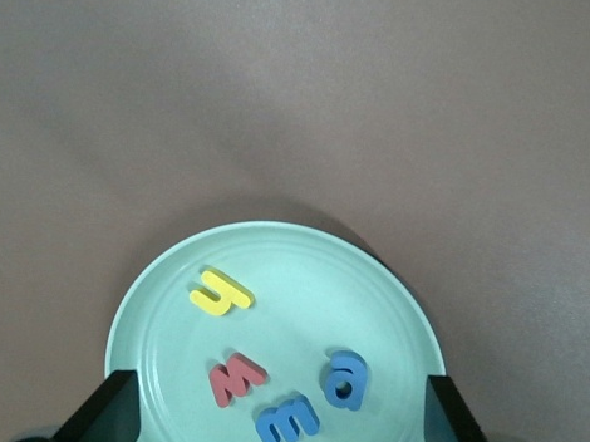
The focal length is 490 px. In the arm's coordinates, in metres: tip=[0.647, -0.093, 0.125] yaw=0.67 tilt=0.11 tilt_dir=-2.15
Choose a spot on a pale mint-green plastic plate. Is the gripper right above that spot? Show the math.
Pale mint-green plastic plate: pixel (328, 298)
Going straight down, the gripper lands at: (319, 292)
Offset right in the picture ≈ 0.005 m
Offset up in the picture ≈ -0.003 m
Picture right, in the arm's axes = (cos(yaw), sin(yaw)) = (cos(0.67), sin(0.67)) = (0.784, 0.621)
Picture up, in the arm's axes = (-sin(yaw), cos(yaw)) = (-0.621, 0.784)
Move = offset right · picture right + offset up · picture up = 0.005 · (0.784, 0.621) + (-0.003) · (-0.621, 0.784) = (0.006, 0.001) m
New position = tip + move = (0.647, -0.093) + (0.006, 0.001) = (0.653, -0.092) m
Length of the move = √(0.006² + 0.001²) = 0.006 m
Lined up (within 0.02 m)? 0.006 < 0.02, so yes
